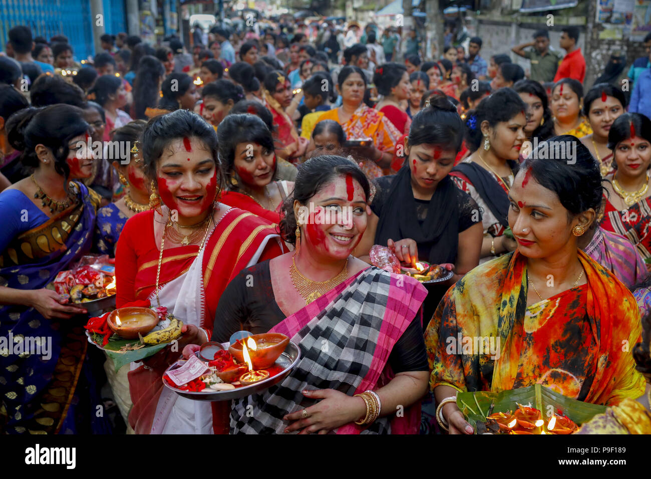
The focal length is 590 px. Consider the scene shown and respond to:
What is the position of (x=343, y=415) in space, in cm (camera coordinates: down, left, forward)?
(65, -7, 218)

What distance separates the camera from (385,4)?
136ft

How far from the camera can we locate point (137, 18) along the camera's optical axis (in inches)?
819

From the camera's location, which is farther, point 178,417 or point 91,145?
point 91,145

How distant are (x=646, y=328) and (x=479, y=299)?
66 cm

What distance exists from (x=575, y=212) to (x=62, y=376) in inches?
118

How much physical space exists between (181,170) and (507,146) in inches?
99.3

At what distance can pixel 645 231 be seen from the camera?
12.4ft

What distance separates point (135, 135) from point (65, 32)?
1506 cm

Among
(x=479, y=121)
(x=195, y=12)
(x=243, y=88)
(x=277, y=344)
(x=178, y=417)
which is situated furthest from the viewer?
(x=195, y=12)

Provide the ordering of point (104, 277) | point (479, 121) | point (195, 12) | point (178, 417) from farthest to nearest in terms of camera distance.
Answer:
point (195, 12)
point (479, 121)
point (104, 277)
point (178, 417)

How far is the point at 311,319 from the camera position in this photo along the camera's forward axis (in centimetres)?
234

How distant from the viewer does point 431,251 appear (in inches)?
136

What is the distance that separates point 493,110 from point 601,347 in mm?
2406

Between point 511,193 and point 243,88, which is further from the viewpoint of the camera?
point 243,88

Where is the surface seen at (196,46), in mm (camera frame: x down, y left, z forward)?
(-6191, 4151, 18844)

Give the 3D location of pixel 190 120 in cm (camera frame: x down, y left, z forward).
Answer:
(-55, 62, 270)

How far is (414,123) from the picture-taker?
3.52 m

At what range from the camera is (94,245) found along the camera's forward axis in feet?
12.0

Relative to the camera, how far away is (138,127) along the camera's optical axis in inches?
149

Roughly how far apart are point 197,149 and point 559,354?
177 centimetres

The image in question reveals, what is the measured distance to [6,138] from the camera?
4.61 metres
